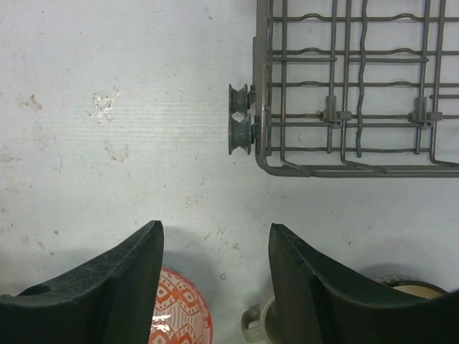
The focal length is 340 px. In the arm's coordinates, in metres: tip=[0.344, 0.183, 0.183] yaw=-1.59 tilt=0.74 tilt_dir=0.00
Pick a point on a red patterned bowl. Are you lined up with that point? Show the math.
Red patterned bowl: at (181, 325)
Where the gripper would land if lowered vertically: (220, 179)
Gap right in the image: about -0.038 m
Gap up in the image: about -0.143 m
Image right, in the arm's axes = (cos(yaw), sin(yaw)) = (cos(-1.59), sin(-1.59)) = (-0.019, -1.000)
Image up, in the arm's axes = (-sin(yaw), cos(yaw)) = (1.000, -0.019)
Move = gap right * image right + gap up * image up = -0.038 * (-0.019, -1.000) + (-0.143) * (1.000, -0.019) = (-0.142, 0.041) m
New position = tip + move = (0.344, 0.183) + (-0.142, 0.041) = (0.202, 0.224) m
Length of the move = sqrt((-0.142)^2 + 0.041^2) = 0.148 m
Lined up (within 0.02 m)? 0.148 >= 0.02, so no
